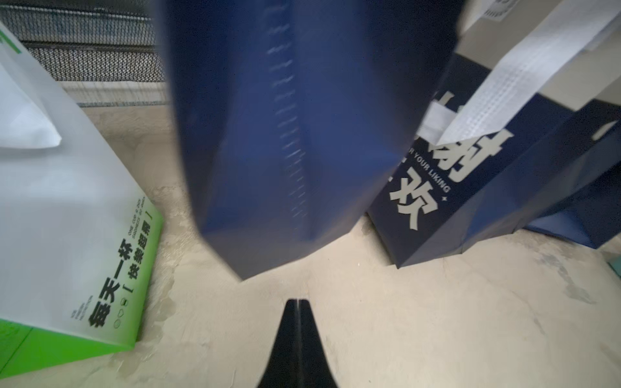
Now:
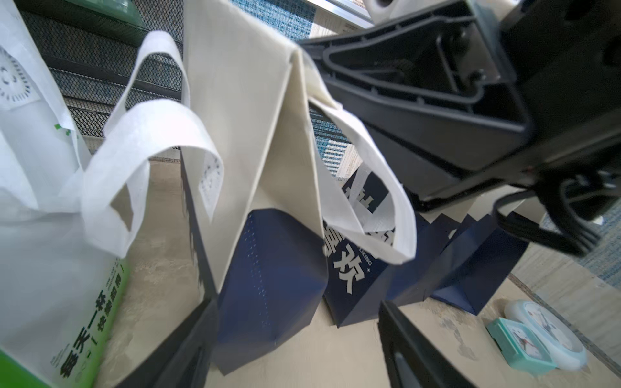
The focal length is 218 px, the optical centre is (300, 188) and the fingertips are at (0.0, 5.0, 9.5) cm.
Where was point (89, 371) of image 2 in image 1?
[130, 316]
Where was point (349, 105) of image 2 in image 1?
out of view
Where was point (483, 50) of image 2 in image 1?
out of view
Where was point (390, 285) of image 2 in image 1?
[473, 218]
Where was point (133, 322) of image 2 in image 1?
[173, 266]
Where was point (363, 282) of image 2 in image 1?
[435, 215]
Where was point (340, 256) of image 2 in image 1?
[399, 184]
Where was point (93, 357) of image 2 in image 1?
[132, 304]
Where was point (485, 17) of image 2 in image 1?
out of view
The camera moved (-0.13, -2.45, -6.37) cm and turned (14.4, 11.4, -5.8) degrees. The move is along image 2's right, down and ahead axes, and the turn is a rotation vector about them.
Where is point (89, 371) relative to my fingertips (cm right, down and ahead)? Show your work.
Match in image 1: (130, 316)
Lens distortion: small
Without the rotation = (130, 316) rotated by (-14.4, -11.4, 5.8) degrees = (-36, 423)
Shift in x = -36 - 89 = -125 px
Pixels from centre = -36 - 300 = -336 px
Depth = (focal length * move right - pixels from centre * move ahead) / shift = (218 * (-0.13) - (-336) * (-6.37)) / (-125) = (-28.34 - 2140.32) / (-125) = -2168.66 / (-125) = 17.3 cm
Right of the camera: about -16.8 cm
Down from the camera: about 13.7 cm
Offset = (right, down, depth) - fingertips = (-16.8, 13.7, 17.3) - (0.0, 5.0, 9.5) = (-16.8, 8.7, 7.8) cm
Would closing now pinch that exact spot? no
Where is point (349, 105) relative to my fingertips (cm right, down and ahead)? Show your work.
Match in image 1: out of view, so can't triangulate
Depth: about 7.7 cm
Right of the camera = (x - centre x) * depth / focal length = (349 - 300) * 7.7 / 218 = 1.7 cm
Down from the camera = (y - centre y) * depth / focal length = (105 - 188) * 7.7 / 218 = -2.9 cm
Offset = (right, down, depth) - fingertips = (1.7, -2.9, 7.7) - (0.0, 5.0, 9.5) = (1.7, -7.9, -1.8) cm
Would closing now pinch that exact spot? no
